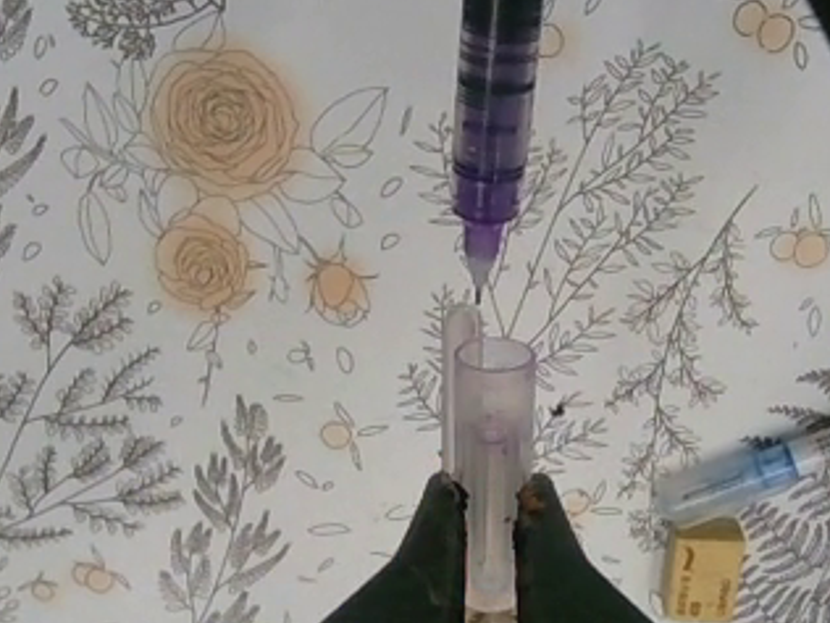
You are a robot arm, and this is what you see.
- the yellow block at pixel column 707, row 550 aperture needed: 2 cm
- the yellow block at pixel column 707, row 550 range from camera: 32 cm
